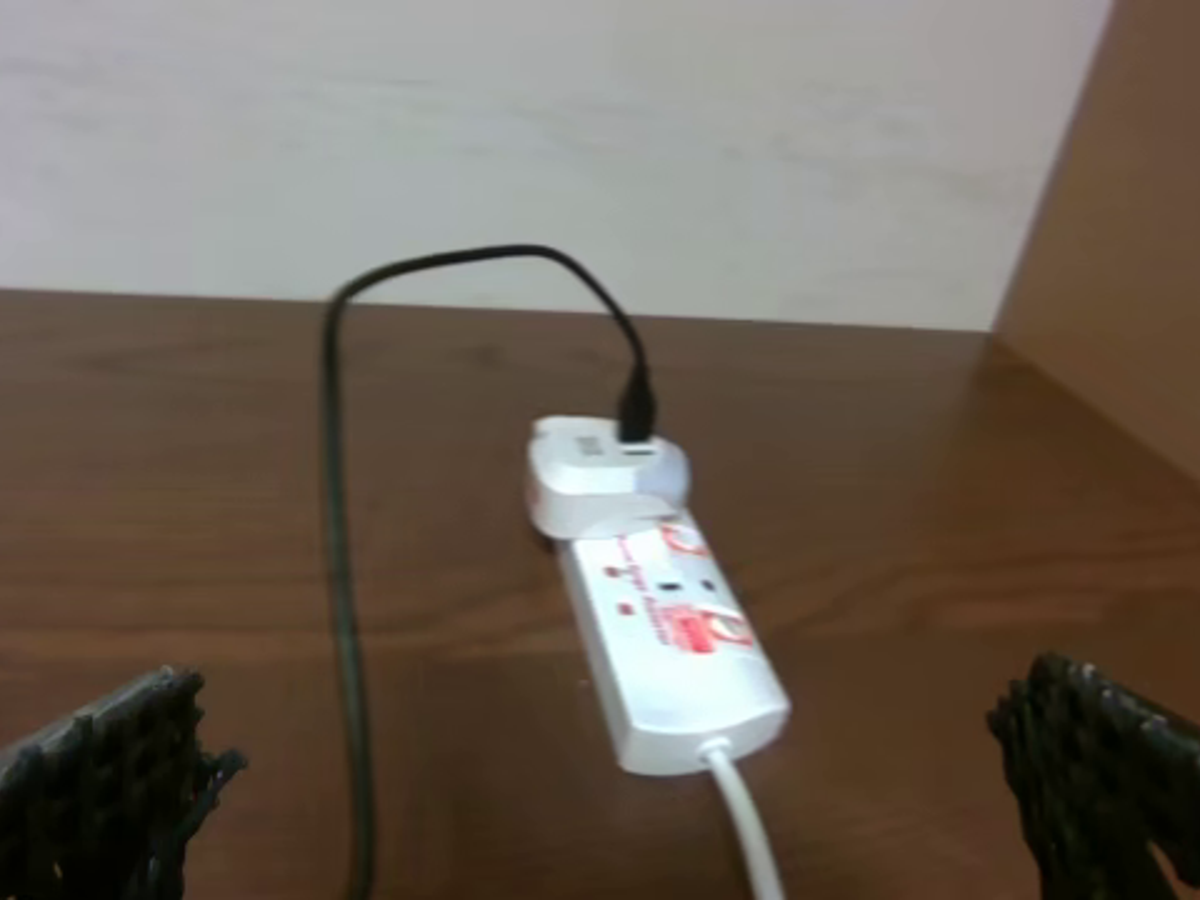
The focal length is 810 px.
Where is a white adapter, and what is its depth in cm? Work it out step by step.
Pixel: (606, 486)
Edges: (528, 478), (688, 478)
Apparent span = 688 - 528 = 160 px
True span ~ 7.1 cm
Distance = focal length * true span / apparent span = 810 * 7.1 / 160 = 35.9 cm
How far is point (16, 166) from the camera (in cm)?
50.5
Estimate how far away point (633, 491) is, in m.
0.346
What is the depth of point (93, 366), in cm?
47.2
